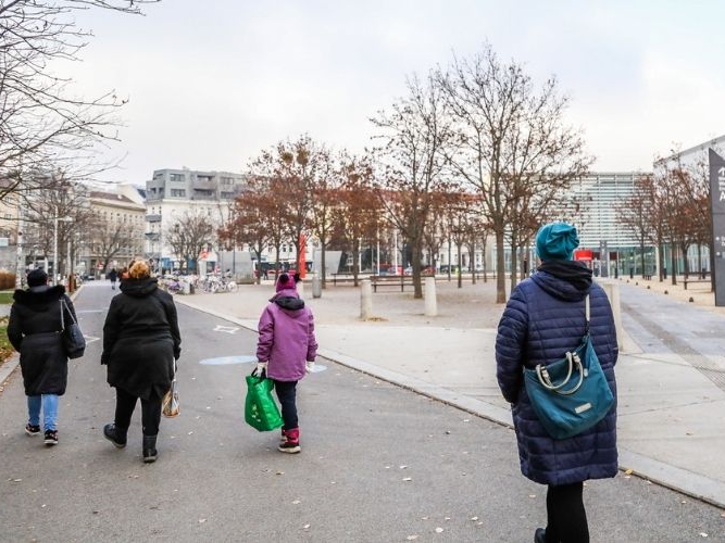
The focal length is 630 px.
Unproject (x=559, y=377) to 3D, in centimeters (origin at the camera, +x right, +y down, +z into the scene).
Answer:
(92, 50, 294)

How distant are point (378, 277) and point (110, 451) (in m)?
32.4

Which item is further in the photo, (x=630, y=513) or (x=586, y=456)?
(x=630, y=513)

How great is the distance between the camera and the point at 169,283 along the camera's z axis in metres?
40.0

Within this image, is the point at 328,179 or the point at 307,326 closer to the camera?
the point at 307,326

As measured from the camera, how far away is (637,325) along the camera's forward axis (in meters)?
15.1

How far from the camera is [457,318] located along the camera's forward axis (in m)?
18.0

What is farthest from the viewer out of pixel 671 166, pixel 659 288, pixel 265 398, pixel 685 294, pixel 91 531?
pixel 671 166

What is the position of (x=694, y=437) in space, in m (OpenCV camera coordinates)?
(2.98, 1.49, 5.63)

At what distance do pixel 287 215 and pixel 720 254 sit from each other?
84.6 ft

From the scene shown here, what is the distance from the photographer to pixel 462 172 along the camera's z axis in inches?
977

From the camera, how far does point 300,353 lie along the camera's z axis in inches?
223

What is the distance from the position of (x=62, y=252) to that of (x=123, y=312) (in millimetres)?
46145

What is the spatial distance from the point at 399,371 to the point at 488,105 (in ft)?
56.9

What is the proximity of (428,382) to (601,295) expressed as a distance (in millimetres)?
5713

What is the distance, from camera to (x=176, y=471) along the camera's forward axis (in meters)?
5.03

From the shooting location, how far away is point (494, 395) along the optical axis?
7.71 metres

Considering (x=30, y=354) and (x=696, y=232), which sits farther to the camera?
(x=696, y=232)

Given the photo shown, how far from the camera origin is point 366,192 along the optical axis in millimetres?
30406

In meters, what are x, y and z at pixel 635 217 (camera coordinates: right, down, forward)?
(22.47, -4.44, 51.72)

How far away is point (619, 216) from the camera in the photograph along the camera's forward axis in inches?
2180

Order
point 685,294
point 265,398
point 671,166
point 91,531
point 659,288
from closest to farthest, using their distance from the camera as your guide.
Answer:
1. point 91,531
2. point 265,398
3. point 685,294
4. point 659,288
5. point 671,166

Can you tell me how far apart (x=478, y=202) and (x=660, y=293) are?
367 inches
